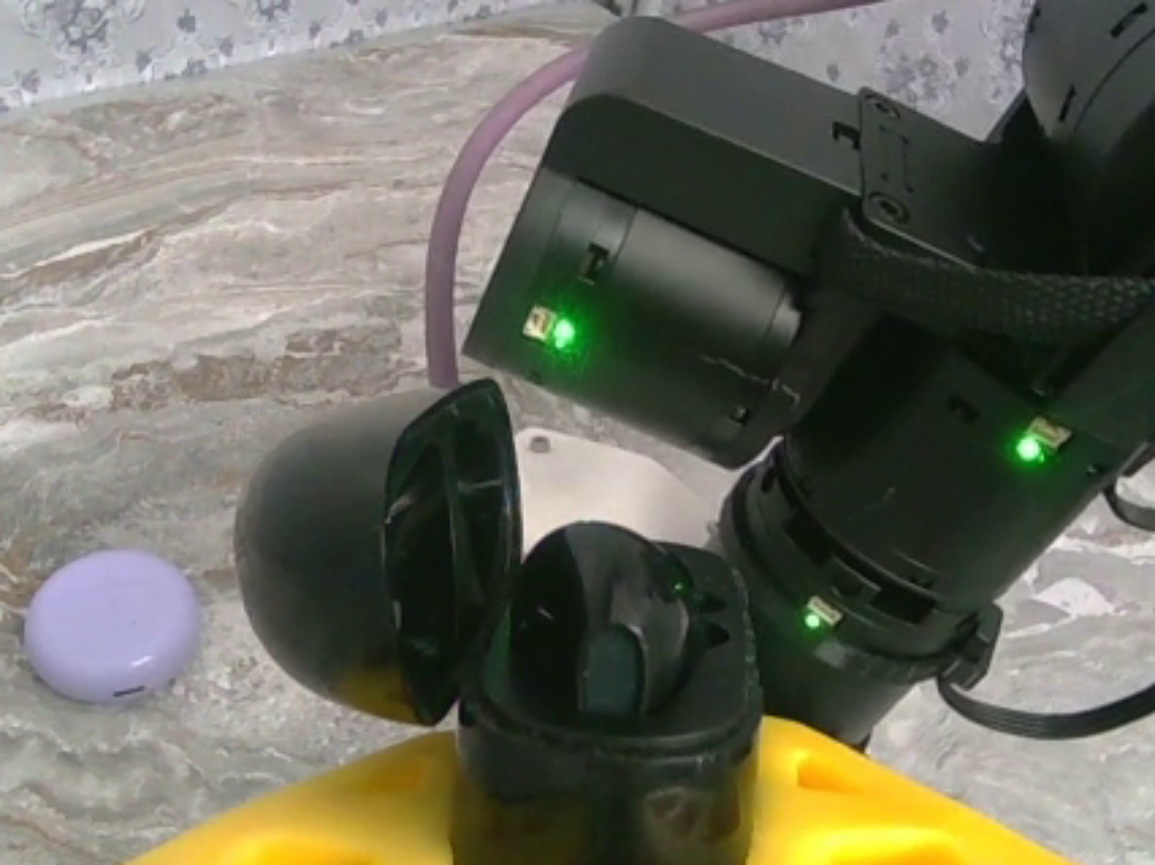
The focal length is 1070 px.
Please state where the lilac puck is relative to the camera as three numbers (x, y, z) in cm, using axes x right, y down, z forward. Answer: (-13.9, 6.8, 31.5)
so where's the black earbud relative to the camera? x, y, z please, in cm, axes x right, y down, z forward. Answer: (0.2, 1.4, 6.8)
